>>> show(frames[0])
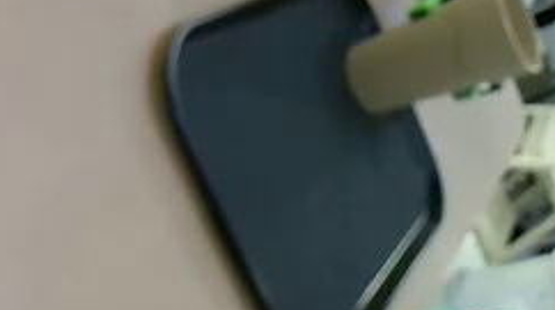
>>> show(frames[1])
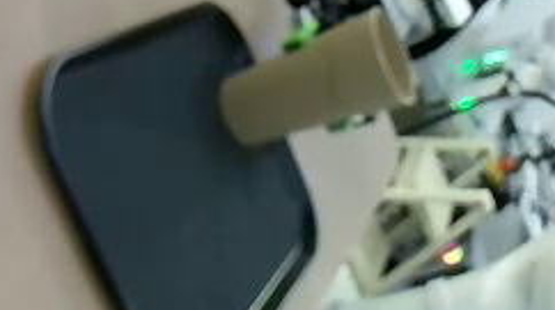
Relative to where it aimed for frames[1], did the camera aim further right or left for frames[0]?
left
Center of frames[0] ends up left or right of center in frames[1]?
left
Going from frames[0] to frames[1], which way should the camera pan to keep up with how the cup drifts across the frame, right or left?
left
